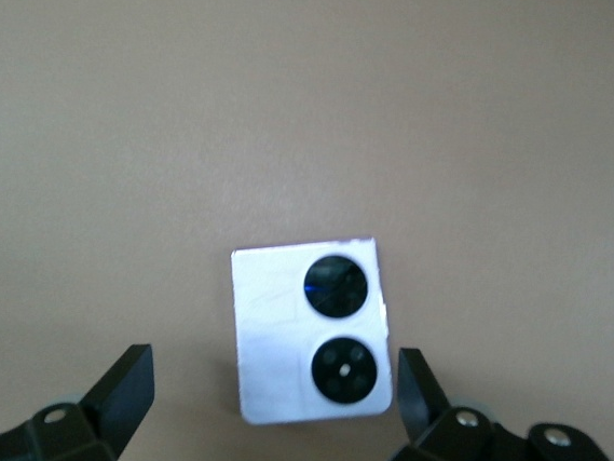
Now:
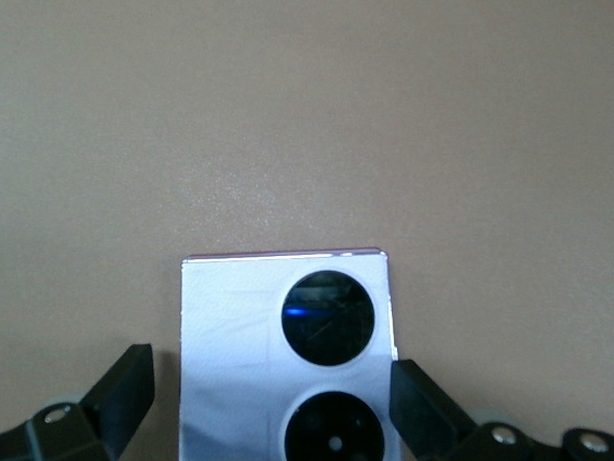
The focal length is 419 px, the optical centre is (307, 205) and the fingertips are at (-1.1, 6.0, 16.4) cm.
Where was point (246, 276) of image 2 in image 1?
[277, 262]
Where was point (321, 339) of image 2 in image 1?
[332, 300]
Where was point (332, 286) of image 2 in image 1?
[338, 265]
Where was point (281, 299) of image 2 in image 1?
[302, 275]
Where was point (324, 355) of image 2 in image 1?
[334, 311]
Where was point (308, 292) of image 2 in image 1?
[321, 269]
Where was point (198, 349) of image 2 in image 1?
[247, 312]
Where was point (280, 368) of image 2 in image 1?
[304, 322]
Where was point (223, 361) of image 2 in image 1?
[265, 319]
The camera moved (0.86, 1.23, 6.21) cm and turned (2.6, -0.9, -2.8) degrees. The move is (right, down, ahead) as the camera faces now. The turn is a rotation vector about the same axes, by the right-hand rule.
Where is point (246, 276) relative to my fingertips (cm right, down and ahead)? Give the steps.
In image 1: (277, 262)
Lens distortion: small
With the camera's turn undone = (277, 262) rotated by (-2.6, 0.9, 2.8) degrees = (280, 280)
Disparity in x = 280 - 246 = 34 px
Pixels from centre = 280 - 307 = -27 px
Depth = (focal length × move right - pixels from centre × move ahead) / disparity = (419 × 0.86 - (-27) × 6.21) / 34 = (360.34 - (-167.67)) / 34 = 528.01 / 34 = 15.5 cm
Right of the camera = (x - centre x) × depth / focal length = (246 - 307) × 15.5 / 419 = -2.3 cm
Down from the camera = (y - centre y) × depth / focal length = (276 - 205) × 15.5 / 419 = 2.6 cm
From the fingertips = (right, down, depth) - fingertips = (-2.3, 2.6, 15.5) - (-1.1, 6.0, 16.4) = (-1.2, -3.4, -0.9) cm
Between the fingers? no
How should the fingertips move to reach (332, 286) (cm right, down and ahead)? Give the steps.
In image 1: (338, 265)
Lens distortion: small
With the camera's turn undone = (338, 265) rotated by (-2.6, 0.9, 2.8) degrees = (341, 286)
Disparity in x = 341 - 332 = 9 px, too small to triangulate
Depth by eye ≈ 15.2 cm
Right of the camera = (x - centre x) × depth / focal length = (332 - 307) × 15.2 / 419 = 0.9 cm
Down from the camera = (y - centre y) × depth / focal length = (286 - 205) × 15.2 / 419 = 2.9 cm
From the fingertips = (right, down, depth) - fingertips = (0.9, 2.9, 15.2) - (-1.1, 6.0, 16.4) = (2.0, -3.1, -1.2) cm
Between the fingers? no
